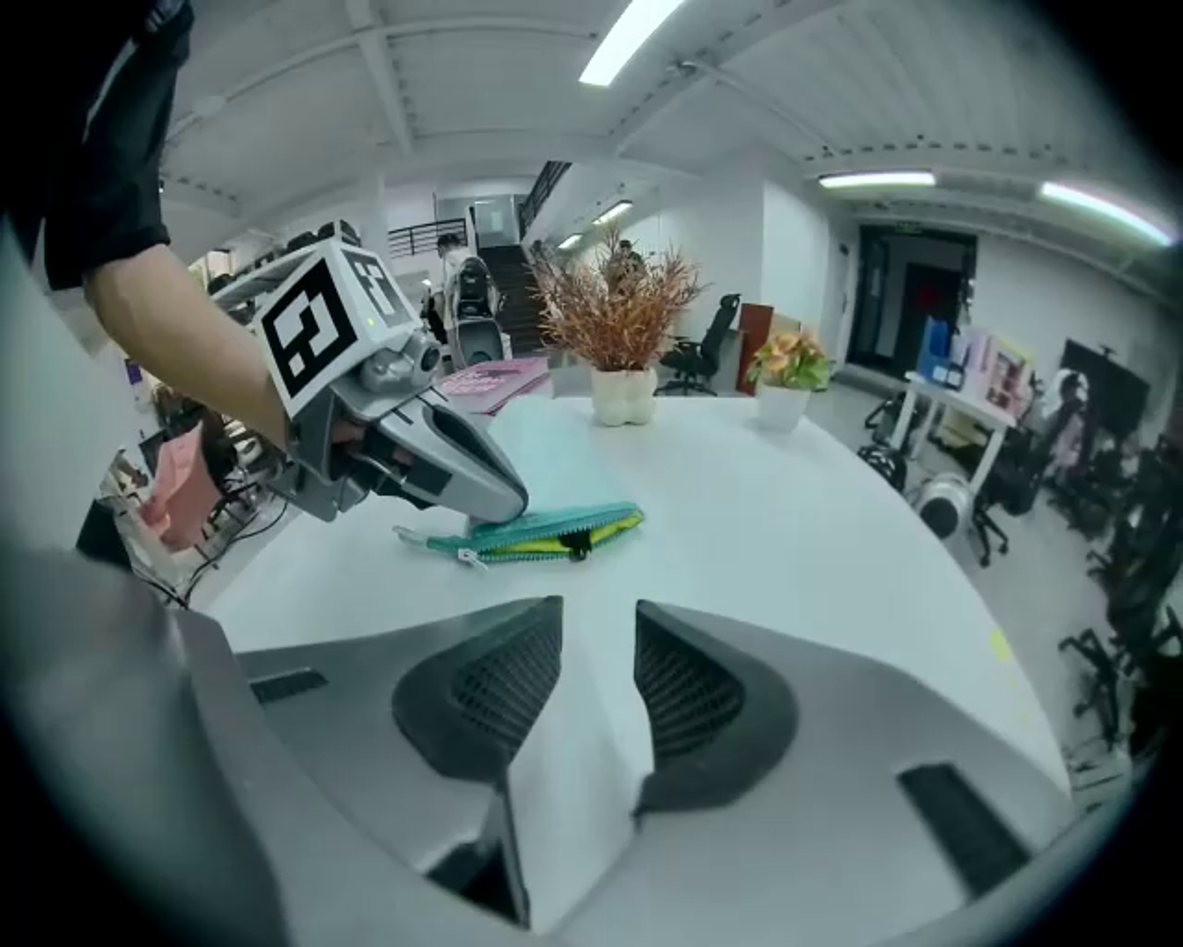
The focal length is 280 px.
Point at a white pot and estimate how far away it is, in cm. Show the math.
Pixel: (621, 396)
Edges: (594, 397), (655, 397)
Apparent span = 655 - 594 = 61 px
True span ≈ 8.7 cm
Depth = focal length * true span / apparent span = 280 * 8.7 / 61 = 39.9 cm
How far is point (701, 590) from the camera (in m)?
0.17
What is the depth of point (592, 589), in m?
0.18
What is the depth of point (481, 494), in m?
0.17
